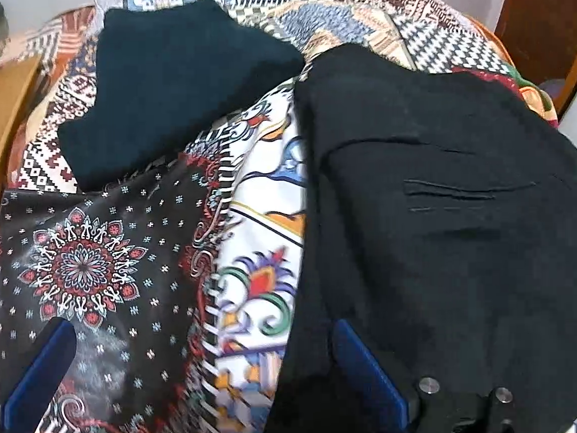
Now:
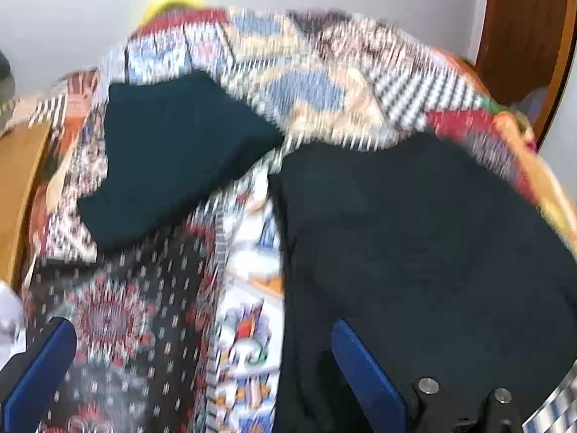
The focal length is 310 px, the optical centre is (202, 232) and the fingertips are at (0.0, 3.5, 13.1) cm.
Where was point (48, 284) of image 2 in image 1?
[17, 223]
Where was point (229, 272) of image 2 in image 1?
[237, 209]
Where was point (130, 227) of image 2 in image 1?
[116, 158]
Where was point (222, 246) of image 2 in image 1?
[228, 173]
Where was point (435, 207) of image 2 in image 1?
[489, 150]
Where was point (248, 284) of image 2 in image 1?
[262, 226]
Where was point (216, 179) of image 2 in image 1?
[223, 107]
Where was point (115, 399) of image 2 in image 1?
[88, 365]
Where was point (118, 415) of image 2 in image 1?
[91, 385]
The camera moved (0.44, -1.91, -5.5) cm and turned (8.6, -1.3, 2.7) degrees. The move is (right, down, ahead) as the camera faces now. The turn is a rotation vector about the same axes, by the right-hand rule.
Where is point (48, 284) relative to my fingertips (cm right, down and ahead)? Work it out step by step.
Match in image 1: (17, 223)
Lens distortion: too large to triangulate
Estimated depth ≈ 31.7 cm
Right of the camera ≈ -17.6 cm
Down from the camera ≈ 5.8 cm
From the fingertips = (right, down, depth) - fingertips = (-17.6, 5.8, 31.7) - (0.0, 3.5, 13.1) = (-17.6, 2.3, 18.6) cm
Between the fingers? no
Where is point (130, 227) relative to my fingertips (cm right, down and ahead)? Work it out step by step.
Match in image 1: (116, 158)
Lens distortion: too large to triangulate
Estimated depth ≈ 34.5 cm
Right of the camera ≈ -8.3 cm
Down from the camera ≈ -0.6 cm
From the fingertips = (right, down, depth) - fingertips = (-8.3, -0.6, 34.5) - (0.0, 3.5, 13.1) = (-8.3, -4.1, 21.4) cm
Between the fingers? no
